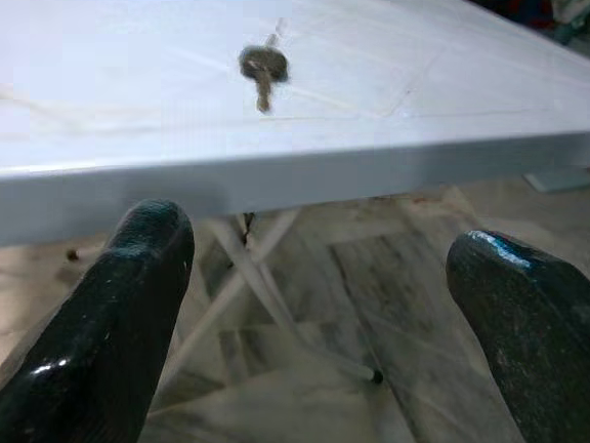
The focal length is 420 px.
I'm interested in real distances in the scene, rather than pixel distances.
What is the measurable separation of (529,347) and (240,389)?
33.82 inches

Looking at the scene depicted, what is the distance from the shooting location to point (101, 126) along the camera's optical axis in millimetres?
210

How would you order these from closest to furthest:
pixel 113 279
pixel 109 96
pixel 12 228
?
1. pixel 113 279
2. pixel 12 228
3. pixel 109 96

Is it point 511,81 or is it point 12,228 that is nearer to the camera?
point 12,228

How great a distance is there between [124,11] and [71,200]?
0.213 meters

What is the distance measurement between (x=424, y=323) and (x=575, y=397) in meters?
1.037

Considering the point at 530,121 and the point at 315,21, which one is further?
the point at 315,21

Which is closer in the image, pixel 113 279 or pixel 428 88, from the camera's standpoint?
pixel 113 279

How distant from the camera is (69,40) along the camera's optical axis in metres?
0.273

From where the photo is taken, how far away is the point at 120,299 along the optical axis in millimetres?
64

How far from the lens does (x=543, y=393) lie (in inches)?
2.74

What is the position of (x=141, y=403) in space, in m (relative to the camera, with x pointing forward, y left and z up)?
(0.072, 0.026, -0.031)

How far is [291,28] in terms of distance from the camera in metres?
0.371

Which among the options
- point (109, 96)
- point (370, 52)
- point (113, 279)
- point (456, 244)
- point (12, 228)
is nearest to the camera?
point (113, 279)

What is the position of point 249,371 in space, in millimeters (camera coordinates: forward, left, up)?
(879, 96, -316)

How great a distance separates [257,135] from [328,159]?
0.044 m

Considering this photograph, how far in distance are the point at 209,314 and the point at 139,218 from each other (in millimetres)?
661

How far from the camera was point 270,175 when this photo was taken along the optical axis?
9.16 inches

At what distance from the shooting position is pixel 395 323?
102.0 cm

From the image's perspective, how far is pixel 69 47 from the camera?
266mm

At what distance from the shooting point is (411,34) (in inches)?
16.87

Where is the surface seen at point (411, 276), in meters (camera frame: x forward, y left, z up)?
(1.142, -0.320, -0.151)
